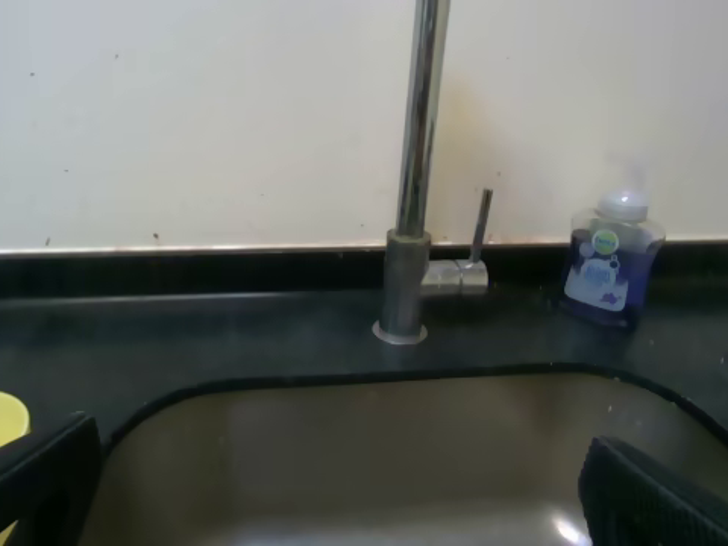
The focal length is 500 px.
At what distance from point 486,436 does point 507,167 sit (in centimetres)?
26.3

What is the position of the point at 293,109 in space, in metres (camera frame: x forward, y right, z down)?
(0.451, -0.065, -0.149)

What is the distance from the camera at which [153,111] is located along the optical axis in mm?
431

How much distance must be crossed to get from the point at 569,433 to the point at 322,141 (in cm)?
33.6

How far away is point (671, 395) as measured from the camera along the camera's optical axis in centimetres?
39.2

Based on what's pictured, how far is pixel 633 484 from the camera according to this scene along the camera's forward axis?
0.276 ft

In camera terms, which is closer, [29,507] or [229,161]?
[29,507]

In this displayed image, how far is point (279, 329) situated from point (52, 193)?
9.69 inches

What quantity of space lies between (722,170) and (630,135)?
12.6 centimetres

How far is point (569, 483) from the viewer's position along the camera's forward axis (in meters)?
0.421

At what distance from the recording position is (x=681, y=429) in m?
0.378

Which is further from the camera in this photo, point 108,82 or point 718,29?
point 718,29

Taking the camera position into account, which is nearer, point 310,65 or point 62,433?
point 62,433

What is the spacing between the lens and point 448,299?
1.475 feet

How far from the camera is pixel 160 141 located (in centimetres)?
44.2

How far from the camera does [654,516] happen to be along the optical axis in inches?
3.10

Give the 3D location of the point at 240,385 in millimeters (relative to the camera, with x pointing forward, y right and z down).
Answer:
(372, -94, 86)

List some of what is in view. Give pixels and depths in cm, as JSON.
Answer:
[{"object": "soap bottle", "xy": [611, 258], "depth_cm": 46.6}]
